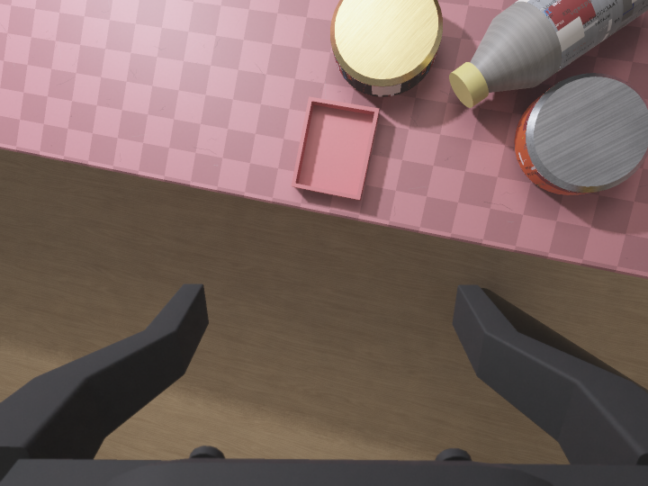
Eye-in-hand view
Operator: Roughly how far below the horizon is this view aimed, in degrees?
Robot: 81°
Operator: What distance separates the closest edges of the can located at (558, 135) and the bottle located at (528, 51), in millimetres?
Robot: 7mm
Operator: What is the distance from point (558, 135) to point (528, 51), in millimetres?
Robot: 62mm
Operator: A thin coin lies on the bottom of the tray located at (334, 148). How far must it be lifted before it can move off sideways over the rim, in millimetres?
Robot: 11mm
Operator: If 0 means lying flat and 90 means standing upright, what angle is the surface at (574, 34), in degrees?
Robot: 35°
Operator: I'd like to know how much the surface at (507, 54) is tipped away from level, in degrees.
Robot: 29°
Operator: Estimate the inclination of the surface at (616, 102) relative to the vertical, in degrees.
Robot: 90°
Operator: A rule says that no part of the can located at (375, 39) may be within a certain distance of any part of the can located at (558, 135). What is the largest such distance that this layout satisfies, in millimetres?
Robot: 82mm
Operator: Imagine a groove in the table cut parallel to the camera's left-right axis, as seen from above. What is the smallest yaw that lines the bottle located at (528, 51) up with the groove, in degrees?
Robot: 34°
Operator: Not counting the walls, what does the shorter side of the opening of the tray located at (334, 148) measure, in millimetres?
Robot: 53mm
